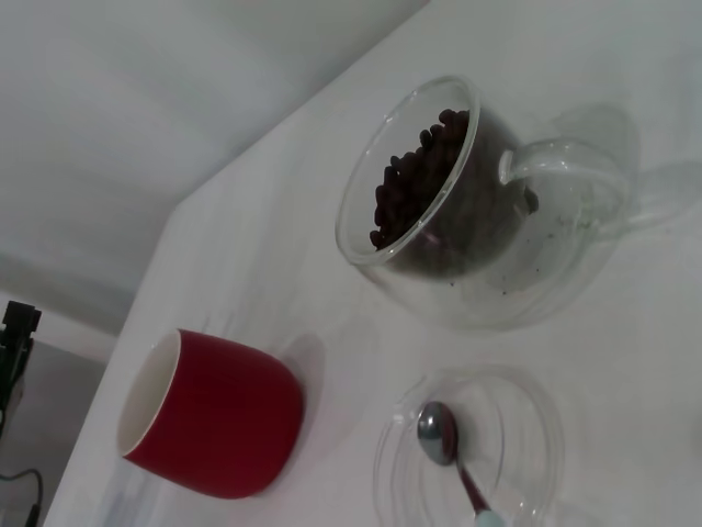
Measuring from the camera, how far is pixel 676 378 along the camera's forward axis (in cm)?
21.6

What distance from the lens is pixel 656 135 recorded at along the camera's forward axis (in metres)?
0.269

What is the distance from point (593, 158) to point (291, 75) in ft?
1.381

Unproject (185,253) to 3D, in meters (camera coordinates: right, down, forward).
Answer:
(-0.211, -0.015, 0.812)

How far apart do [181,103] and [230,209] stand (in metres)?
0.127

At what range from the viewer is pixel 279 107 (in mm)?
700

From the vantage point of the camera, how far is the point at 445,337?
1.048ft

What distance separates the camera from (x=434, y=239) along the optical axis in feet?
0.816

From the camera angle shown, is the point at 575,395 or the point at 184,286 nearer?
the point at 575,395

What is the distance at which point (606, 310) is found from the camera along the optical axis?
0.250m

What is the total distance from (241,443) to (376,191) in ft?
0.558

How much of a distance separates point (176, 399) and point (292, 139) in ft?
1.180

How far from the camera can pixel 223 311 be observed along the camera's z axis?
60.6 centimetres

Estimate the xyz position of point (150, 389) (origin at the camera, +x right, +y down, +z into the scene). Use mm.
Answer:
(-128, 77, 412)

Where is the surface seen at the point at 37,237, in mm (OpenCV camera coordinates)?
(-546, -47, 1142)

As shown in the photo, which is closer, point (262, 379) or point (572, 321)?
point (572, 321)

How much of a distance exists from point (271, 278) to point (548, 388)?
32.3 centimetres

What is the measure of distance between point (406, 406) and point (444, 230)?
0.369 feet

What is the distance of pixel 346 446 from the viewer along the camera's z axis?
351mm

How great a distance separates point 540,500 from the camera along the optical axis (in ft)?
0.779

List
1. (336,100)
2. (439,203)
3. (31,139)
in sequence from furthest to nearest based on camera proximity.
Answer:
(31,139)
(336,100)
(439,203)

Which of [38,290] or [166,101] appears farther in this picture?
[38,290]

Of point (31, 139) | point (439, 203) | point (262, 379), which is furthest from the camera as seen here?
point (31, 139)
